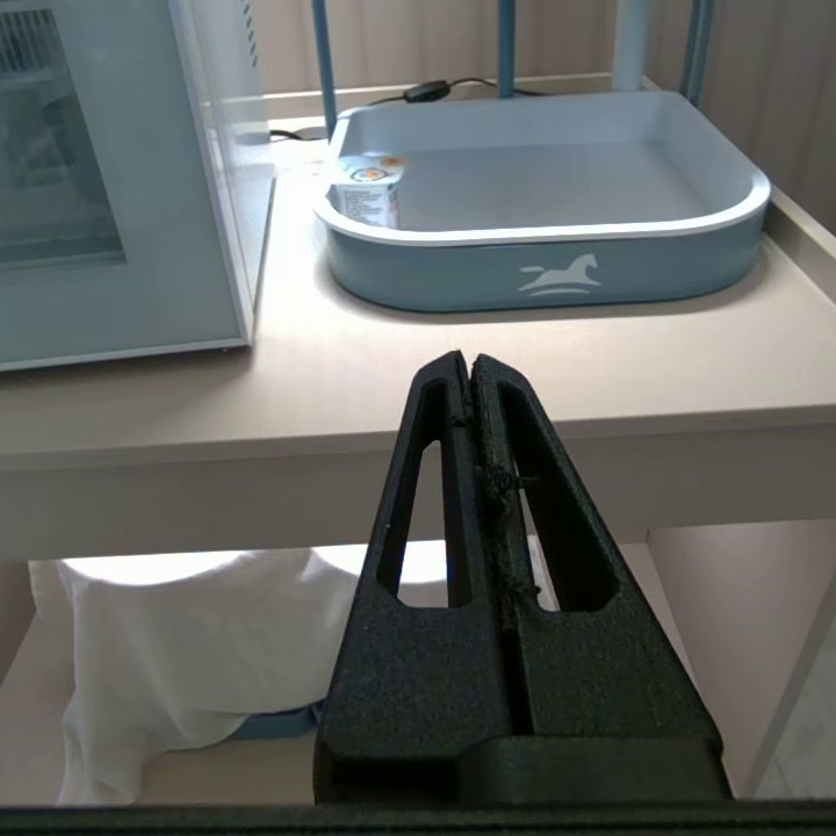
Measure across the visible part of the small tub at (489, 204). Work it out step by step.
Physical size: about 32.5 cm
Edges: (317, 213), (769, 190)
Size in pixels = sqrt((769 - 317)^2 + (213 - 190)^2) = 453 px
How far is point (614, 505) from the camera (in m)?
0.48
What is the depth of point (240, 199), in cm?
49.8
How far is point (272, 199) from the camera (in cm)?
70.1
